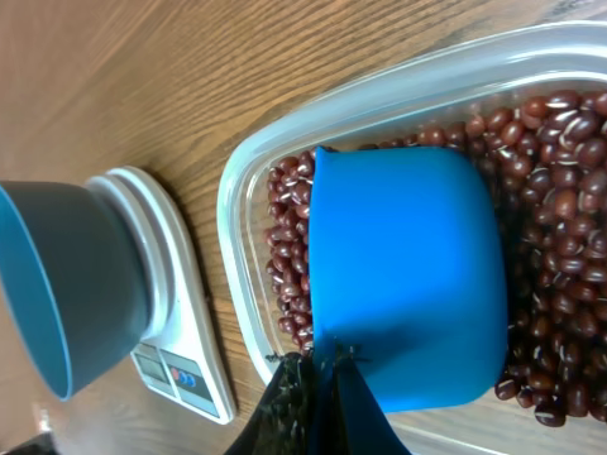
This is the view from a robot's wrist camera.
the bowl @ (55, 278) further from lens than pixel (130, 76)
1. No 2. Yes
1.
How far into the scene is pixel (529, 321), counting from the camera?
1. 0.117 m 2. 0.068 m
1.
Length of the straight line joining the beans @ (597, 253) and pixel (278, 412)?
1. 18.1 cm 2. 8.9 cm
2.
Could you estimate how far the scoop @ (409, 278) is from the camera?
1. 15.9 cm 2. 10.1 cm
2.
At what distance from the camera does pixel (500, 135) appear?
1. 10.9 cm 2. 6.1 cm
1.
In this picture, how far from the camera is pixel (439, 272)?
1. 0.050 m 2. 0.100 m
2.
